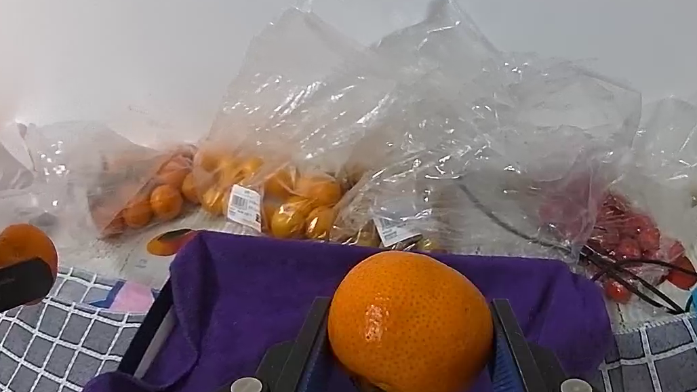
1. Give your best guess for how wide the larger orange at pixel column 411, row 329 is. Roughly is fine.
4 centimeters
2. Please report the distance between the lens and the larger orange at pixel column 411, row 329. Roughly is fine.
9 centimeters
